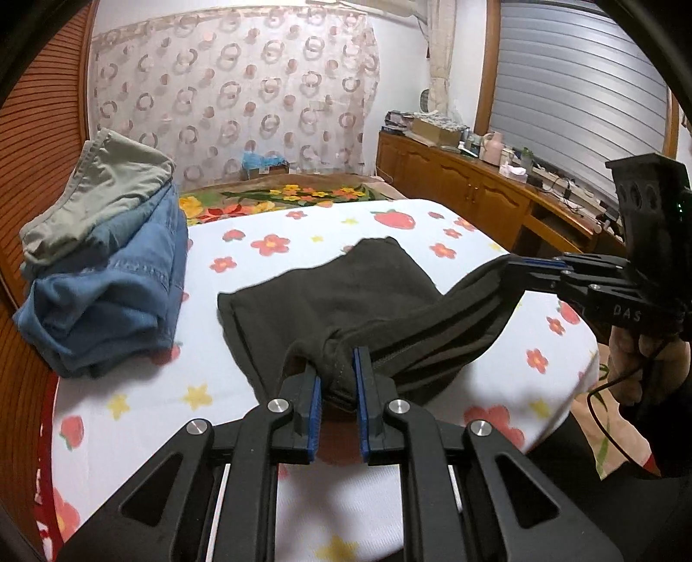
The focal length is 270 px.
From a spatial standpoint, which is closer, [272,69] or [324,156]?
[272,69]

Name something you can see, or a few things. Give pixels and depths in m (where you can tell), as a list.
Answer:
- wooden sideboard (467, 186): 1.416 m
- white flowered bed sheet (143, 407): 0.161 m
- grey-green garment (108, 183)

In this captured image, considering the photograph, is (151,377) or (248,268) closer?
(151,377)

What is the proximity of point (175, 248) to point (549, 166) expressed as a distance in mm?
1954

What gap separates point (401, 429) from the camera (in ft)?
0.224

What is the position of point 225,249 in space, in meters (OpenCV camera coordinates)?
(-0.158, -0.056, 0.343)

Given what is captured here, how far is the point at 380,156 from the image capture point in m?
2.101

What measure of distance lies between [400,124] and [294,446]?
2306mm

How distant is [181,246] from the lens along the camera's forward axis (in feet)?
0.949

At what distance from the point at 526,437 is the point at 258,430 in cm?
23.2

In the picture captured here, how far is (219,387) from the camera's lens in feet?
0.628

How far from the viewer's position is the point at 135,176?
0.237 metres

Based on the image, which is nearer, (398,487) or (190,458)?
(190,458)

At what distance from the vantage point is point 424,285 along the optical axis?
29.1 centimetres

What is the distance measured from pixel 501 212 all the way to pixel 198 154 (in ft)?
6.956

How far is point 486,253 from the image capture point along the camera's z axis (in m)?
0.401

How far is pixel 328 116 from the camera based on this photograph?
1.804 meters

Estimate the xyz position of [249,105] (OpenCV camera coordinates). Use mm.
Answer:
(-675, -1384, 1572)
